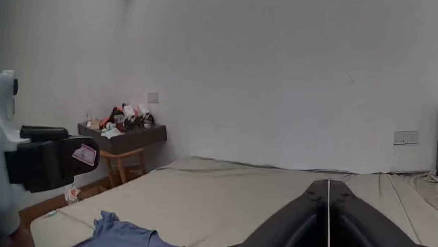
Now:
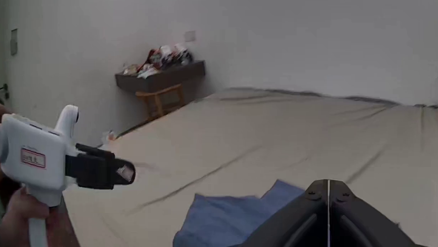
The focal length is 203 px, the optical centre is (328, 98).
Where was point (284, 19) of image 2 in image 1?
[245, 93]
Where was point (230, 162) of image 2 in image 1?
[199, 241]
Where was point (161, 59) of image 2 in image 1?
[124, 120]
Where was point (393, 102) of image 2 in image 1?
[351, 172]
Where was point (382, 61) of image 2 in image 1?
[339, 135]
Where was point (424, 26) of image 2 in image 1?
[377, 99]
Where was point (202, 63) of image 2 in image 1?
[163, 128]
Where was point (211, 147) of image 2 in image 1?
[178, 223]
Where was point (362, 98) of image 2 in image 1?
[321, 170]
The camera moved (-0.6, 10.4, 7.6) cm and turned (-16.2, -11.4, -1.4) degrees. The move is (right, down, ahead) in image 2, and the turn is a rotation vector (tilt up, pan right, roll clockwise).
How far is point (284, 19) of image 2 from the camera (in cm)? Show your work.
Same point in image 1: (245, 93)
Lens distortion: too large to triangulate
Estimated depth ≈ 134.0 cm
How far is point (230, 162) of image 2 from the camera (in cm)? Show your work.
Same point in image 1: (199, 241)
Lens distortion: too large to triangulate
Estimated depth ≈ 66.5 cm
